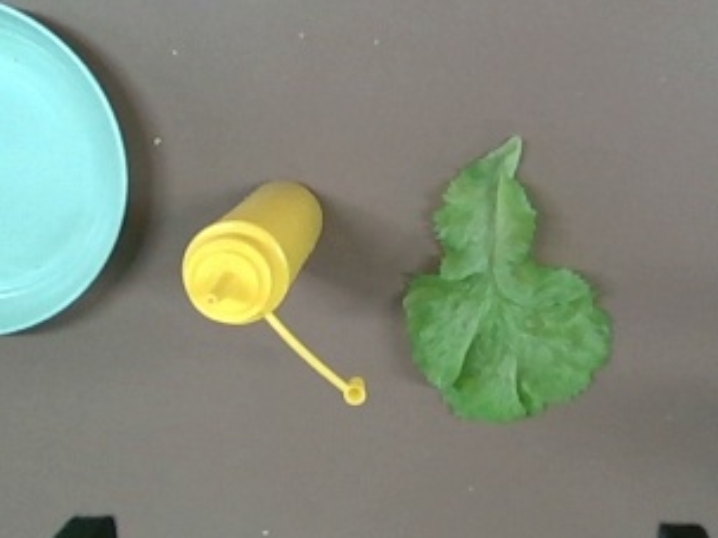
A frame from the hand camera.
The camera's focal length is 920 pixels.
(1) How far apart are pixel x=5, y=159 and pixel x=309, y=484 in real space, point to point? Answer in a sentence.
Solution: Pixel x=309, y=484 lies at a distance from pixel x=5, y=159 of about 26.9 centimetres.
(2) Is it more than 120 centimetres from the camera to pixel x=302, y=432?
Solution: No.
(3) How far away does pixel x=295, y=119 sit from the point where this was shot? Answer in a sentence.
Solution: Measured from the camera, pixel x=295, y=119 is 53.8 centimetres away.
(4) How far is pixel x=257, y=342 from where the picture was taken? Answer in a sentence.
Solution: From the look of it, pixel x=257, y=342 is 57.5 centimetres from the camera.
(5) Calculate the distance from pixel x=257, y=342 to pixel x=662, y=162. Answer in a sentence.
Solution: Between pixel x=257, y=342 and pixel x=662, y=162, the distance is 26.7 centimetres.
